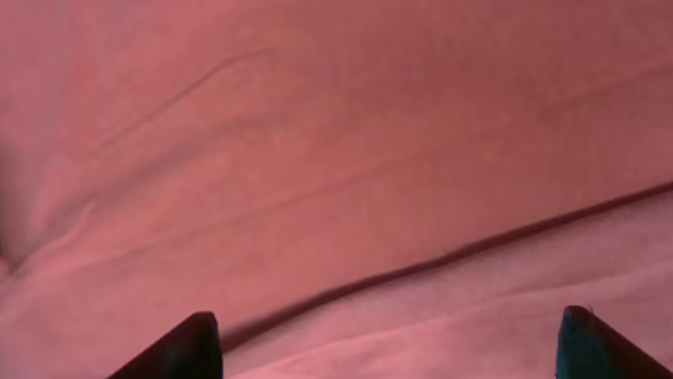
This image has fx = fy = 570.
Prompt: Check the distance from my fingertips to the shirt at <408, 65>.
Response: 0.135 metres.

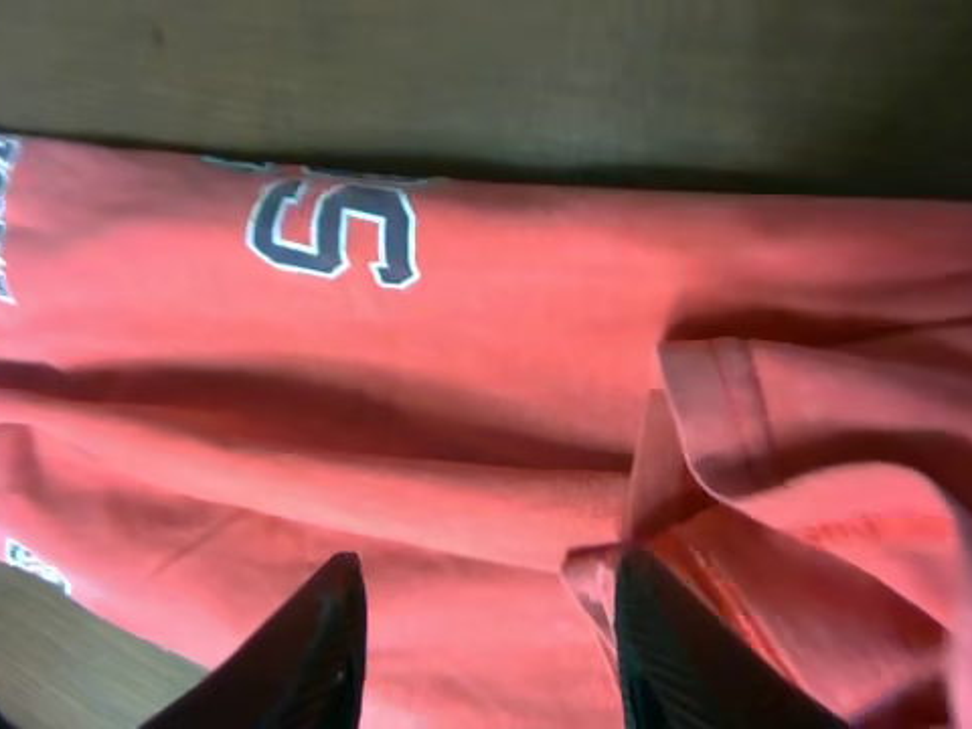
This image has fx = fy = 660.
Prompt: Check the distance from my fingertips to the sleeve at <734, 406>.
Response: 0.072 metres.

